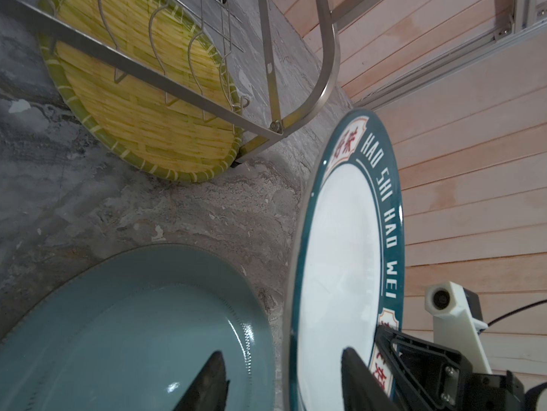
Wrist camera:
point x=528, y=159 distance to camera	51.1 cm.
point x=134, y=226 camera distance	21.2 cm.
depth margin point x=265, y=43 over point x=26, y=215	11.9 cm.
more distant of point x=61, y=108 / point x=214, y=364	Point x=61, y=108.
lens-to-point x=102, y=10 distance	21.9 cm.
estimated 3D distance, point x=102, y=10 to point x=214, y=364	26.8 cm.
